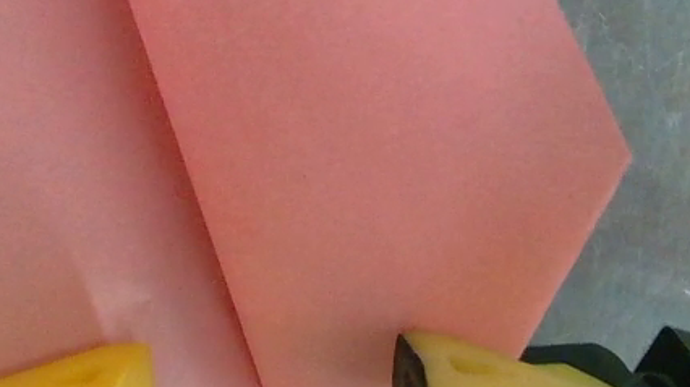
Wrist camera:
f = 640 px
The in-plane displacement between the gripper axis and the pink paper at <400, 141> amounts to 1.8 cm right and 3.2 cm up.
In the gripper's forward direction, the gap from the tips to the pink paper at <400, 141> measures 1.1 cm.
